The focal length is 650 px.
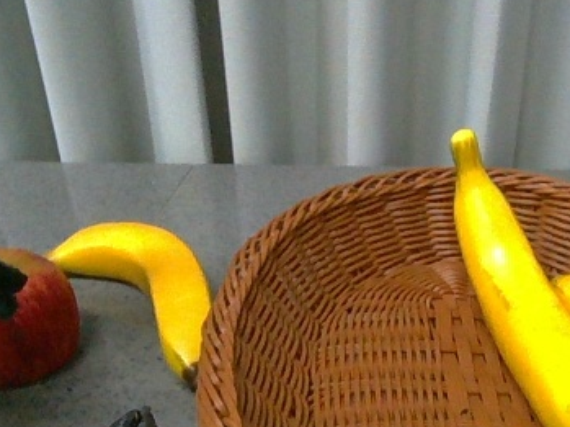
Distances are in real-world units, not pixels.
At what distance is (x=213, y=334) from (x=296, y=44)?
42.1 centimetres

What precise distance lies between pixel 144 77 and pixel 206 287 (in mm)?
347

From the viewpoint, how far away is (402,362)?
1.119 ft

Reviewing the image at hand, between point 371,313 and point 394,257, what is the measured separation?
0.057 m

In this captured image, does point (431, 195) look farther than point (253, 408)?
Yes

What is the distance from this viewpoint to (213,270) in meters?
0.462

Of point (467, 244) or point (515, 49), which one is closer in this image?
point (467, 244)

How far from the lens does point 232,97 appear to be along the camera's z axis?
64.6 cm

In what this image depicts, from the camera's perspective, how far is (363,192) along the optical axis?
0.417 m

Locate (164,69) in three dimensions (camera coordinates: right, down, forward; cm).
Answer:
(-11.2, -13.4, 64.2)

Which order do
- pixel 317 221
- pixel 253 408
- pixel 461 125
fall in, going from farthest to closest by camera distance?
pixel 461 125 > pixel 317 221 > pixel 253 408

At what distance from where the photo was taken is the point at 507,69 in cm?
61.0

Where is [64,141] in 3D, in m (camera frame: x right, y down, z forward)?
(-0.218, -0.070, 0.682)

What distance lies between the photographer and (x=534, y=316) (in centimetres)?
30.7

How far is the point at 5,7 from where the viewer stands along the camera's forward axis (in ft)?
2.141

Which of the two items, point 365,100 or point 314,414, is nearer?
point 314,414

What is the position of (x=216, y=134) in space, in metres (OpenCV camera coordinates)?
(-0.067, -0.077, 0.674)

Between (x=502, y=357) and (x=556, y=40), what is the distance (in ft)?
1.290

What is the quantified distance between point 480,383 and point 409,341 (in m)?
0.049

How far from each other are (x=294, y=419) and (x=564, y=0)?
491 millimetres

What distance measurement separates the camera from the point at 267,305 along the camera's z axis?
335 millimetres

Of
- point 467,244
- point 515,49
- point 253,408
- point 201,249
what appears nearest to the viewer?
point 253,408

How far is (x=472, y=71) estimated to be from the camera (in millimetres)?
618
